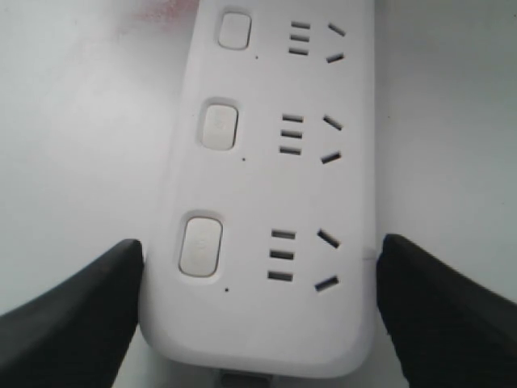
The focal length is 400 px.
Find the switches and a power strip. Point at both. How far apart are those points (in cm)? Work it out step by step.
Switches: at (219, 124), depth ≈ 12.5 cm
Power strip: at (266, 186), depth ≈ 11.8 cm
Difference across the image ≈ 2.4 cm
Depth difference = 12.5 - 11.8 = 0.7 cm
Distance = √(difference across the image² + depth difference²) = √(2.4² + 0.7²) = 2.5 cm
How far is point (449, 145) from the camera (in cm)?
17.4
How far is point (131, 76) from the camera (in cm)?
17.3
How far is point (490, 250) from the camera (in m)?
0.159
